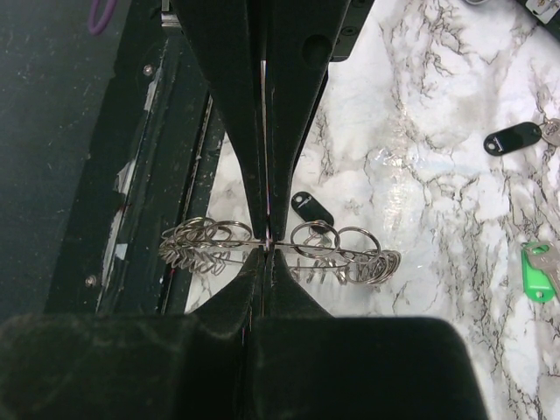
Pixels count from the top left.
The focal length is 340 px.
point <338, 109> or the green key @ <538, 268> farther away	point <338, 109>
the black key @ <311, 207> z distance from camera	32 cm
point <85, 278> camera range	35 cm
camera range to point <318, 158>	34 cm
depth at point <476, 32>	34 cm
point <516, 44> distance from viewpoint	33 cm
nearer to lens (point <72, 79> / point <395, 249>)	point <395, 249>
